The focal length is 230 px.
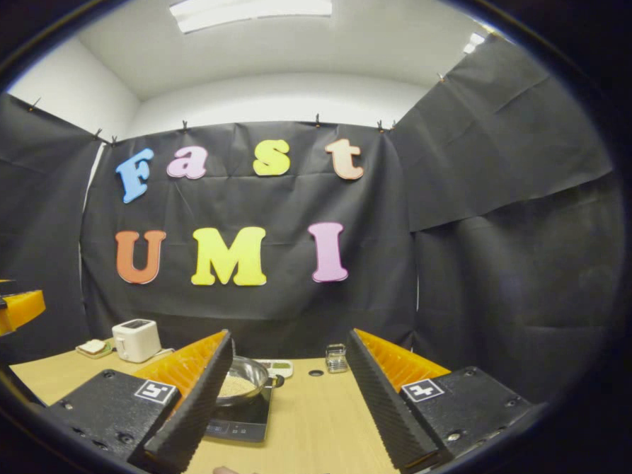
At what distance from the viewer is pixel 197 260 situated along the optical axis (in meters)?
0.988

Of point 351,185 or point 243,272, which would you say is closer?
point 243,272

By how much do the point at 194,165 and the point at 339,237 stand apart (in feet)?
2.998

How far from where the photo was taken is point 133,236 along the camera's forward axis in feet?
3.028

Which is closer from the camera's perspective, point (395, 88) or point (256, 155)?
point (256, 155)

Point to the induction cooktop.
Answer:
(241, 422)

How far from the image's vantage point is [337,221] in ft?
3.663

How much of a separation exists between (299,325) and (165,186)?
3.622ft

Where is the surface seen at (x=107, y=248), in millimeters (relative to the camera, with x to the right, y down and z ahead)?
(-1151, 58, 876)

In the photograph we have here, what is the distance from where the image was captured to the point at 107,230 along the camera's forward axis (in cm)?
89.4

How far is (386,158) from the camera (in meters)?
1.225

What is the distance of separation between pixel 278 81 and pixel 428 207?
5.938 ft

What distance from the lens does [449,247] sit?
82.4 cm

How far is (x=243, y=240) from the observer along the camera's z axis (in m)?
1.060

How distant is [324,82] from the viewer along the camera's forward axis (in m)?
1.672

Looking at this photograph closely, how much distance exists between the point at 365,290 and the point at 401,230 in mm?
384

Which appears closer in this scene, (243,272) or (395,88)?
(243,272)

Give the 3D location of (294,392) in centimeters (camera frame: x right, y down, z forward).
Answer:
(-4.8, 54.0, 54.3)
